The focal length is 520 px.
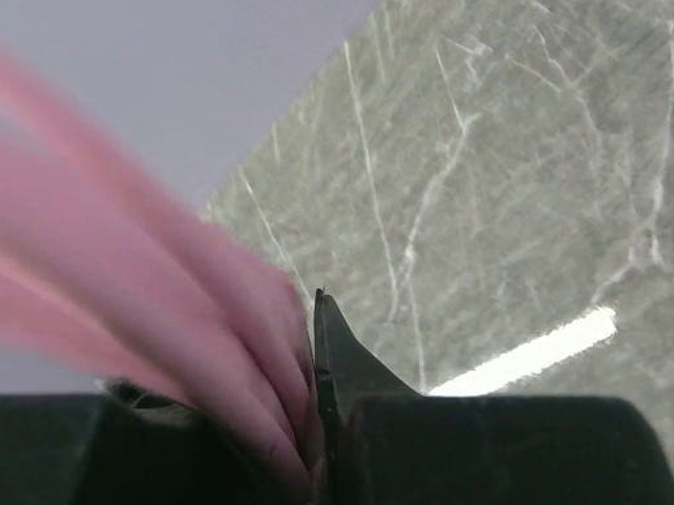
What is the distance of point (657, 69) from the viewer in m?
0.381

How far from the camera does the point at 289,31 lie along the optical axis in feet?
1.887

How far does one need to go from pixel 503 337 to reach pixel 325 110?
0.341 metres

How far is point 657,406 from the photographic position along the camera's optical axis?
37.0 centimetres

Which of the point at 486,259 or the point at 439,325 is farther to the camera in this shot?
the point at 439,325

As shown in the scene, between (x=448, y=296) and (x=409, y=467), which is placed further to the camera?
(x=448, y=296)

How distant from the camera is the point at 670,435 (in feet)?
1.194

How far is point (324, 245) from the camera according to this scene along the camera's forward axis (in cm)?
61.3

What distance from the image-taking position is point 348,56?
604mm

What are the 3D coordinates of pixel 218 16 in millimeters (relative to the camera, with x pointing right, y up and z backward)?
(-124, 247, -525)

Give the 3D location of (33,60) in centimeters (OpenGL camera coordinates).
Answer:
(-30.3, 19.2, -49.4)

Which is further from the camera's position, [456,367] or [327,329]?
[456,367]

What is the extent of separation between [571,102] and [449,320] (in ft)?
0.711

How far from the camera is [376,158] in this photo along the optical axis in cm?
56.4

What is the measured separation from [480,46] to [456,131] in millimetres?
81

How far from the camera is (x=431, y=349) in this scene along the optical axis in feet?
1.649

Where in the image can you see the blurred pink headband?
(153, 283)

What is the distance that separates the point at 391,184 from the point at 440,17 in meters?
0.175
